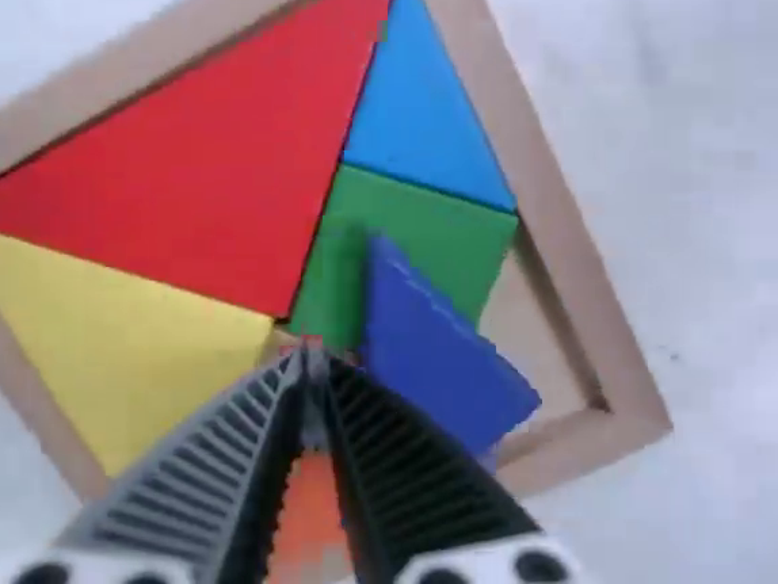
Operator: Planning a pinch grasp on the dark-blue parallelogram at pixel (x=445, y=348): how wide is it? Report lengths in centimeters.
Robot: 1.9 cm.
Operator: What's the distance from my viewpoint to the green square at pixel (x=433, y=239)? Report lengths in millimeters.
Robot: 112 mm.
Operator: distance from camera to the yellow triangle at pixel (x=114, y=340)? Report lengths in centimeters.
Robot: 12.0 cm.
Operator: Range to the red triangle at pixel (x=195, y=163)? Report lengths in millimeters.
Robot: 111 mm.
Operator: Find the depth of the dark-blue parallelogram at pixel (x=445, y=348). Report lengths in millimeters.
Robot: 108 mm.
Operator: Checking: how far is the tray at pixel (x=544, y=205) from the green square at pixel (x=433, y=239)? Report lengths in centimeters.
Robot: 2.1 cm.
